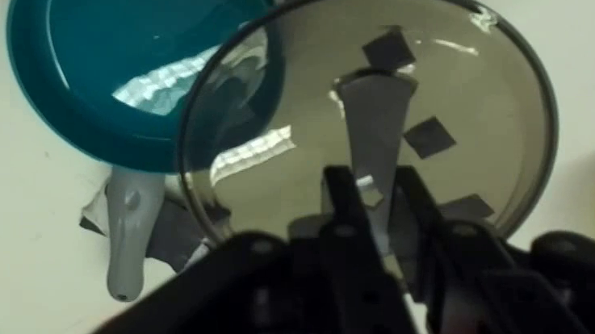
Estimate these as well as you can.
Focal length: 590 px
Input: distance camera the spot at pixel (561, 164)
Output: Depth: 29.0 cm.
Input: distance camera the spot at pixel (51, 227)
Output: Depth: 32.9 cm.
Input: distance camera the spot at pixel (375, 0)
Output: Depth: 16.0 cm.
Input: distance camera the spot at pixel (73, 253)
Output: Depth: 34.2 cm.
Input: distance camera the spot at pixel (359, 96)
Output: Depth: 17.1 cm.
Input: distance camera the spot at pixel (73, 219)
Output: Depth: 32.4 cm.
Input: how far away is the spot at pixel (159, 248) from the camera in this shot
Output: That's 32.1 cm.
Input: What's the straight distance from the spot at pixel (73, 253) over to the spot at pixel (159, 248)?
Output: roughly 6.0 cm
